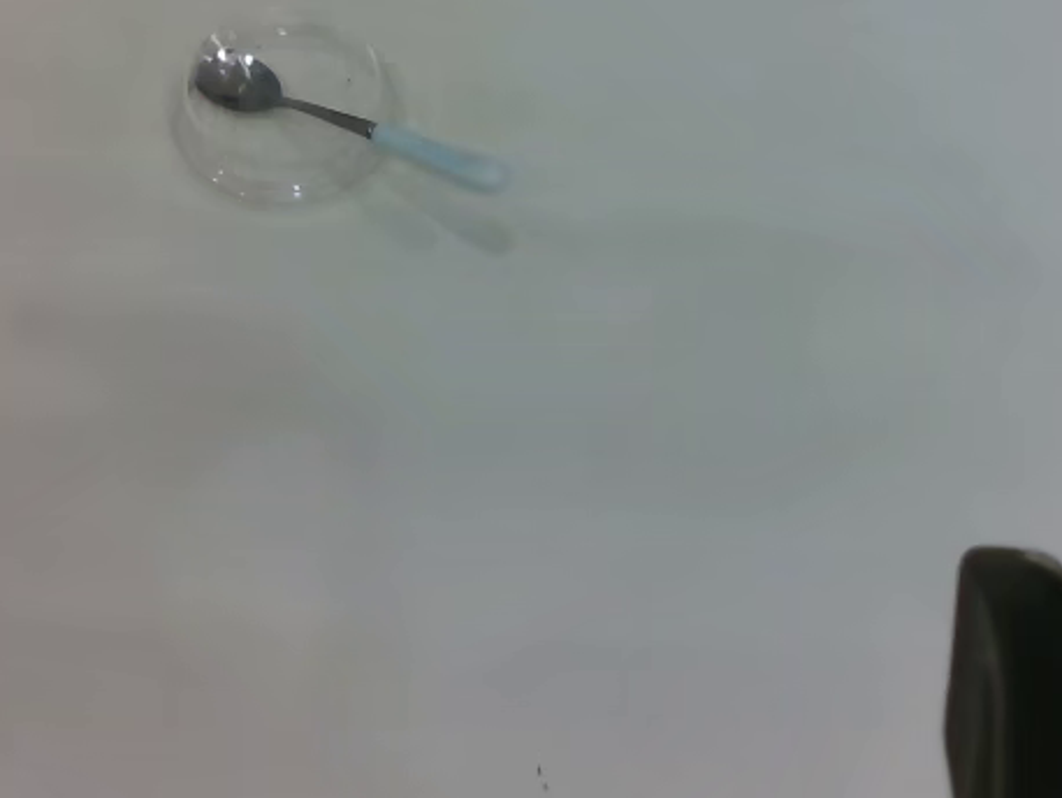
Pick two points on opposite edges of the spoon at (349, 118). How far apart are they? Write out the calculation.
Actual span ≈ 13.0 cm
Edge pixels: (196, 67), (508, 171)
Apparent span = √((508 - 196)² + (171 - 67)²) = 329 px
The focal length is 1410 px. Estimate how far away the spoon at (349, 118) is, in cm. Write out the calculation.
Depth = focal length · actual span / apparent span = 1410 · 13.0 / 329 = 55.7 cm
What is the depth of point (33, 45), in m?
0.567
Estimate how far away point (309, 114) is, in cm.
56.0
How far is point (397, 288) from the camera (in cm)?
52.4
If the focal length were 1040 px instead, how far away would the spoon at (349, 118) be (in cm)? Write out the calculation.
Depth = focal length · actual span / apparent span = 1040 · 13.0 / 329 = 41.1 cm
